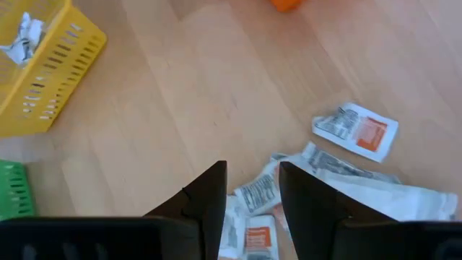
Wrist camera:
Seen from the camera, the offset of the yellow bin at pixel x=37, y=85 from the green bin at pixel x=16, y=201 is 5cm right, 11cm up and 3cm back.
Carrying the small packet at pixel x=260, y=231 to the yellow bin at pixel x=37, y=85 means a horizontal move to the left in the frame.
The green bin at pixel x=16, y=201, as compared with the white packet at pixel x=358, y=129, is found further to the left in the image.
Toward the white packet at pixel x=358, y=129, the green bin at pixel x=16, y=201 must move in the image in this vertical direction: up.
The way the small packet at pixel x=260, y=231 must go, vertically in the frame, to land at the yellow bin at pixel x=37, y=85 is up.
